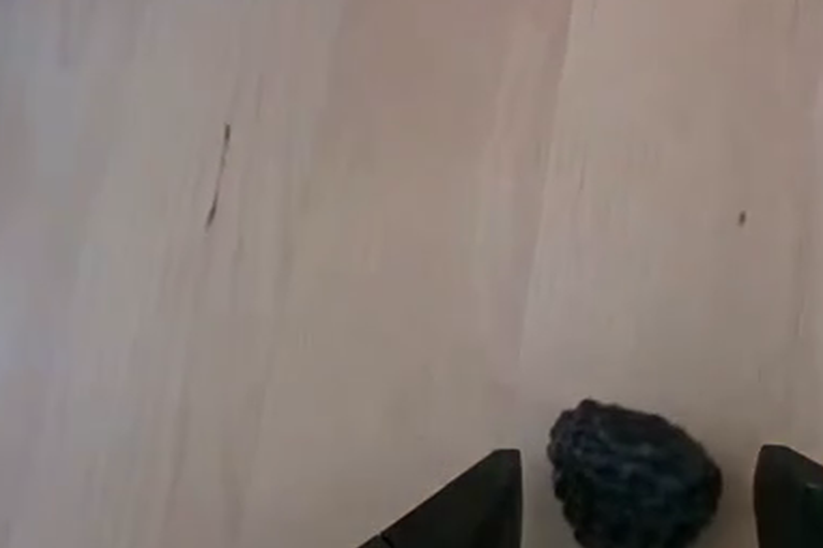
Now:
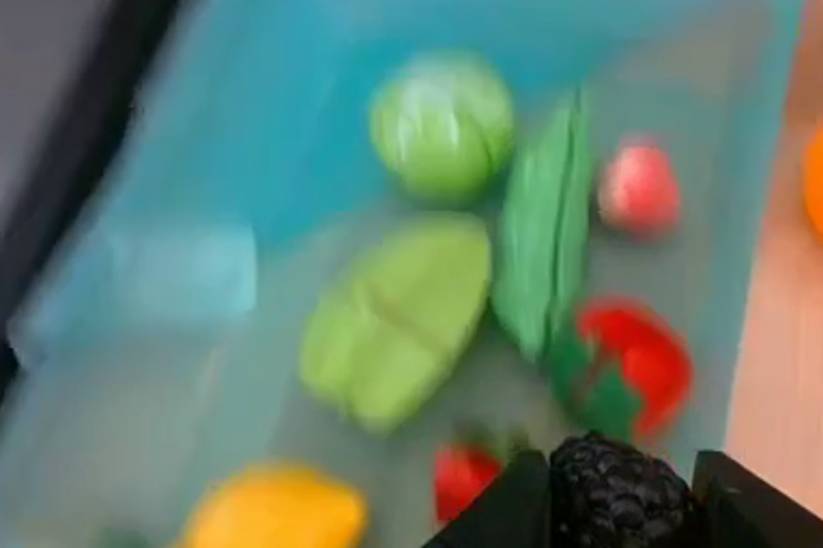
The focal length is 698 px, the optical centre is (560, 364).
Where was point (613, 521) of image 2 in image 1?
moved
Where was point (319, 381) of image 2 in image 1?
out of view
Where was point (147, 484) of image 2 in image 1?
out of view
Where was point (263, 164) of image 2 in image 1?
out of view
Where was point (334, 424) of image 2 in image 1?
out of view
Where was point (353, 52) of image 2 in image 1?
out of view
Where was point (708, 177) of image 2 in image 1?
out of view
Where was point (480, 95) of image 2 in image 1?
out of view
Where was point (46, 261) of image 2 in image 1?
out of view
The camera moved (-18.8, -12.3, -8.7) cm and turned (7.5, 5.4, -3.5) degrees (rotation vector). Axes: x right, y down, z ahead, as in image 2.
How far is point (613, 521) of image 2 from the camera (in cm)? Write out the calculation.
Match in image 1: it moved, so can't triangulate
Depth ≈ 9.2 cm
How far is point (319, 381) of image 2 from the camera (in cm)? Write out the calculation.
Match in image 1: out of view, so can't triangulate
Depth ≈ 21.8 cm
